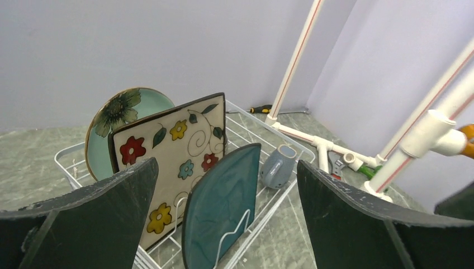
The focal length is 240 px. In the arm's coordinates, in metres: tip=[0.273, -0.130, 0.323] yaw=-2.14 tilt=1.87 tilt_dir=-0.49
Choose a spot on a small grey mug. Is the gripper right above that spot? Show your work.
Small grey mug: pixel (279, 165)
Going straight down, the gripper lands: below the picture
Offset right in the picture ≈ 0.153 m
Offset up in the picture ≈ 0.284 m
Picture right, in the arm's axes = (cos(yaw), sin(yaw)) = (cos(-2.14), sin(-2.14)) = (-0.539, -0.842)
Picture up, in the arm's axes = (-sin(yaw), cos(yaw)) = (0.842, -0.539)
Move = offset right * picture right + offset up * picture up = 0.153 * (-0.539, -0.842) + 0.284 * (0.842, -0.539) = (0.157, -0.282) m
Goal = tip + move = (0.273, -0.130) + (0.157, -0.282) = (0.430, -0.412) m
Distance to move = sqrt(0.157^2 + (-0.282)^2) = 0.323 m
Lined up (within 0.02 m)? 0.323 >= 0.02, so no
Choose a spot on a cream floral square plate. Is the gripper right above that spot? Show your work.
Cream floral square plate: pixel (178, 135)
Going straight down, the gripper lands: below the picture
Offset right in the picture ≈ -0.053 m
Offset up in the picture ≈ 0.189 m
Picture right, in the arm's axes = (cos(yaw), sin(yaw)) = (cos(-2.14), sin(-2.14)) = (-0.539, -0.842)
Picture up, in the arm's axes = (-sin(yaw), cos(yaw)) = (0.842, -0.539)
Move = offset right * picture right + offset up * picture up = -0.053 * (-0.539, -0.842) + 0.189 * (0.842, -0.539) = (0.188, -0.057) m
Goal = tip + move = (0.273, -0.130) + (0.188, -0.057) = (0.461, -0.187) m
Distance to move = sqrt(0.188^2 + (-0.057)^2) = 0.196 m
Lined up (within 0.02 m)? 0.196 >= 0.02, so no
